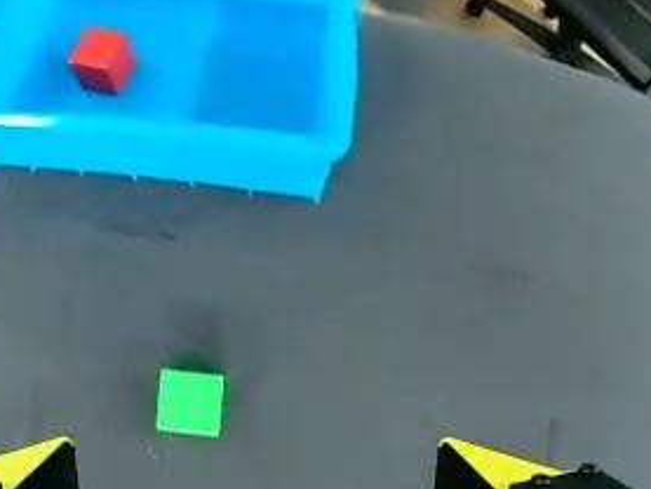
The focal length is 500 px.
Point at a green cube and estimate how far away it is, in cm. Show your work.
Location: (189, 407)
Edges: (159, 400), (222, 405)
Apparent size = √((222 − 159)² + (405 − 400)²) = 63 px
Physical size ≈ 2.9 cm
Depth = focal length × physical size / apparent size = 500 × 2.9 / 63 = 23.0 cm
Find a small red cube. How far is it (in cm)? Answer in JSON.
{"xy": [104, 52], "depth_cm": 26.0}
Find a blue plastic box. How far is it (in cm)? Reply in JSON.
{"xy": [236, 8], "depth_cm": 30.8}
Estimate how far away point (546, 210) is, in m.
0.286
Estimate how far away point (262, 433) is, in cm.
24.6
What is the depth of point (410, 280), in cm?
27.0
